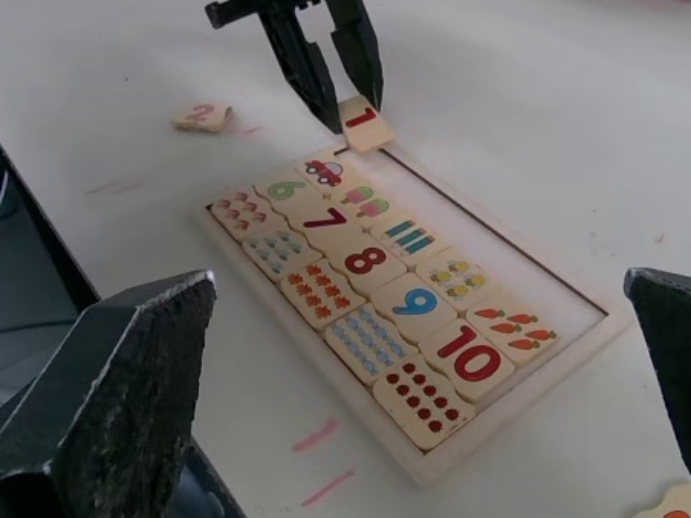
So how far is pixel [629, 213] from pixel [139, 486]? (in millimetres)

312 millimeters

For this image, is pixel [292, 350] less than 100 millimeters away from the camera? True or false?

False

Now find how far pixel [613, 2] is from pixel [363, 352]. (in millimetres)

444 millimeters

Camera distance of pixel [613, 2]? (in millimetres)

520 millimeters

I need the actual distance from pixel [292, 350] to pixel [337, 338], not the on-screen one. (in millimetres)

20 millimeters

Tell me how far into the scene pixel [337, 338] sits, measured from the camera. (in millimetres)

263 millimeters

